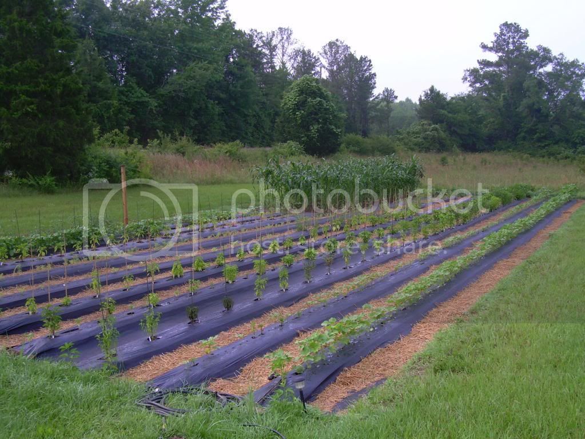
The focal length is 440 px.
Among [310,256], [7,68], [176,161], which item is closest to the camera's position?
[310,256]

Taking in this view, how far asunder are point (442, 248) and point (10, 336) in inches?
258

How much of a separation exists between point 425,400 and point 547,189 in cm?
1693

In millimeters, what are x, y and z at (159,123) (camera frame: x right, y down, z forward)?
(-9420, -6821, 31062)

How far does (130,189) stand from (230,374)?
1306 cm

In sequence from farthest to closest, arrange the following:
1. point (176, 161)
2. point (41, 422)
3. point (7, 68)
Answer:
point (176, 161), point (7, 68), point (41, 422)

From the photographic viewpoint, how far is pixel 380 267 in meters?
6.80

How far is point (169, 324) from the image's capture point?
4598 millimetres

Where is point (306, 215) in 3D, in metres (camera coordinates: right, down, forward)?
(0.37, -0.10, 11.37)

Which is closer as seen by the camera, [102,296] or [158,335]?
[158,335]

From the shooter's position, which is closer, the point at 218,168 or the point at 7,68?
the point at 7,68

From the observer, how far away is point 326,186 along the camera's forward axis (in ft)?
39.3

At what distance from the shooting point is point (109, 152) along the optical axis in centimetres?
1647

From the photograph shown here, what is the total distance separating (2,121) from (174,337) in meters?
12.5

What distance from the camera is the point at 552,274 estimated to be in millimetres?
5617

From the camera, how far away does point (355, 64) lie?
47.5 metres

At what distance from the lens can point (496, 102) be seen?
132 feet

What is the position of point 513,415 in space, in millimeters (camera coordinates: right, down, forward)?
(1324, 1177, 2625)

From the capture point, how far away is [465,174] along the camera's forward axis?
69.0ft

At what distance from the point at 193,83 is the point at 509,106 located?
92.6ft

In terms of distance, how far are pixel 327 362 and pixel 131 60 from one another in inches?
1287

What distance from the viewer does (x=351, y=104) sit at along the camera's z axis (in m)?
47.8

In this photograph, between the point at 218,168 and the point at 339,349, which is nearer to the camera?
the point at 339,349
